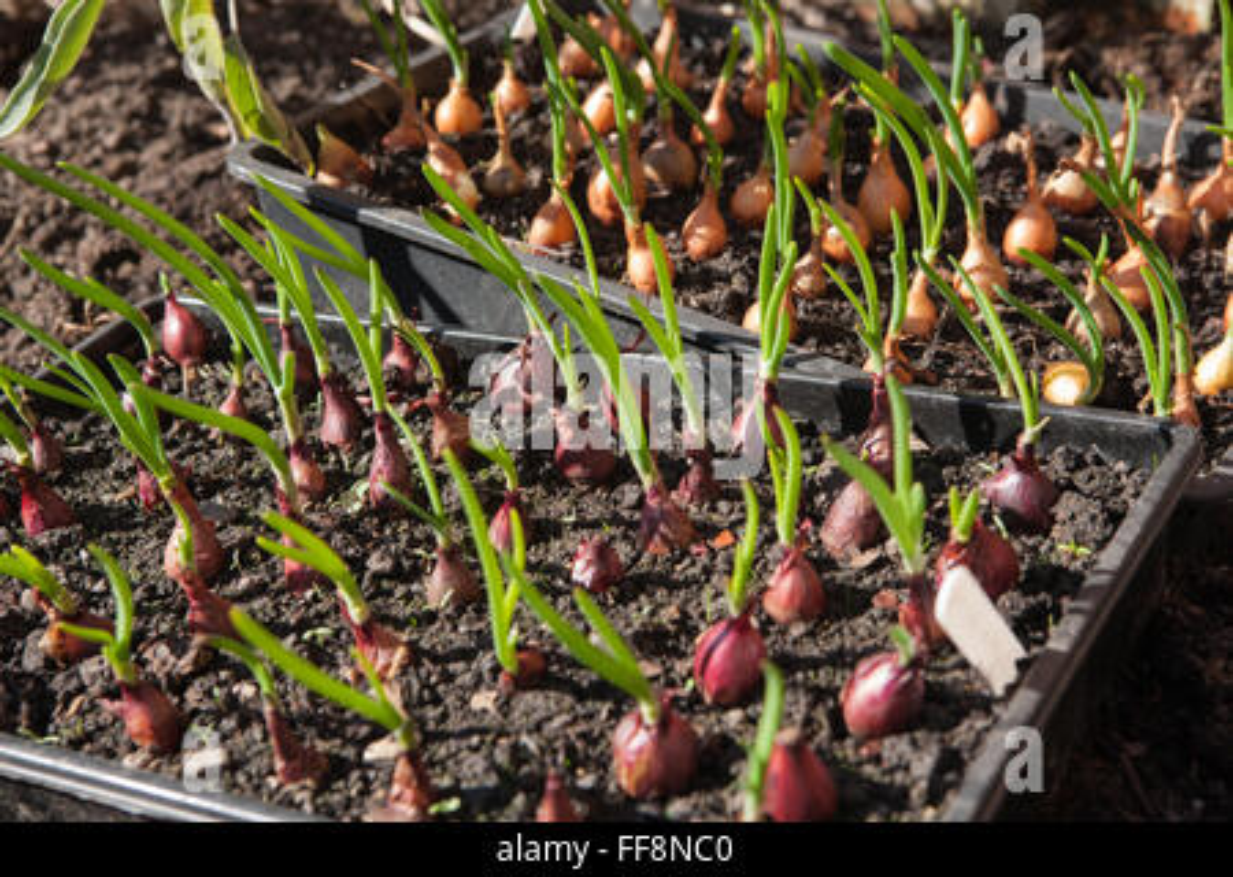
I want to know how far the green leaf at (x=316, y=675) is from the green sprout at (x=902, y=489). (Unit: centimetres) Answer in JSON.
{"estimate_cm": 19.5}

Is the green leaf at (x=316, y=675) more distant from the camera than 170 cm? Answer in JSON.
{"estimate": false}

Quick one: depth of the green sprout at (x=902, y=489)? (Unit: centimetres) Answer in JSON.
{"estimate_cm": 74.3}

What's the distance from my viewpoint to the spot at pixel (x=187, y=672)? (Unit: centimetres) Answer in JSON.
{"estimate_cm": 83.9}

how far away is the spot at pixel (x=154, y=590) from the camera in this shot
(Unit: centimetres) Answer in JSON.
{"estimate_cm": 88.9}

